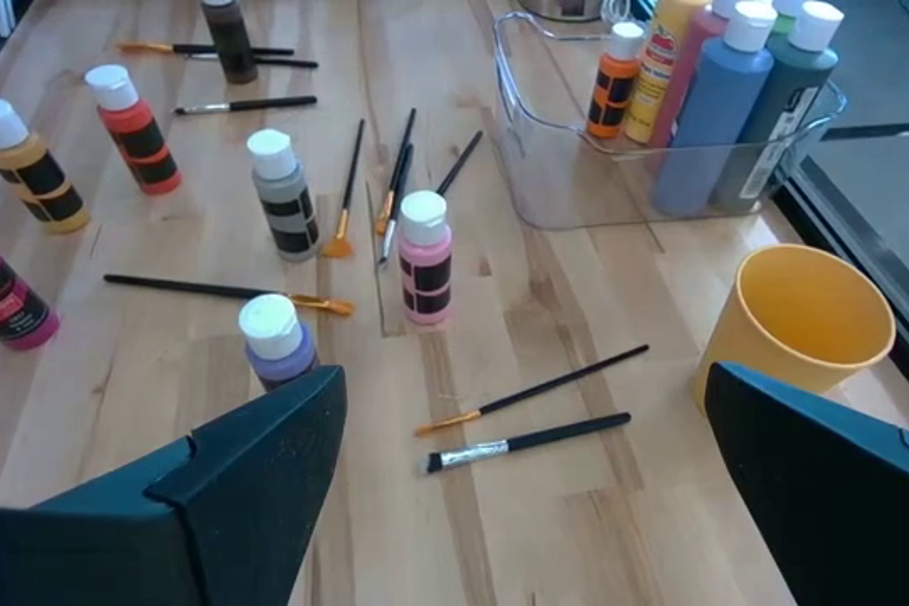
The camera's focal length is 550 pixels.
If the robot collected items in top-down order as shown in the photo, which of the purple bottle @ <280, 350> or the grey-labelled bottle @ <280, 182> would be collected earlier?
Answer: The grey-labelled bottle.
Which side edge of the image is the purple bottle @ <280, 350> not nearer to than the red bottle @ <127, 115>, left or right?
Answer: Left.
Bucketing x into two bins where bin 0 is the left half, which does the grey-labelled bottle @ <280, 182> fall in, column 0 or column 1?
Answer: Column 0.
With pixel x increasing to the right, is the grey-labelled bottle @ <280, 182>'s x-coordinate minus the image centre's x negative or positive?
Answer: Negative.
If a sensor reports each object's distance from the lens in meters, which reading would be higher, the red bottle @ <127, 115> or the purple bottle @ <280, 350>?
Answer: The red bottle.
For a person standing opposite the camera and facing it, which side of the red bottle @ <127, 115> is the purple bottle @ <280, 350> on from their point of view, left or right?
Answer: Left.
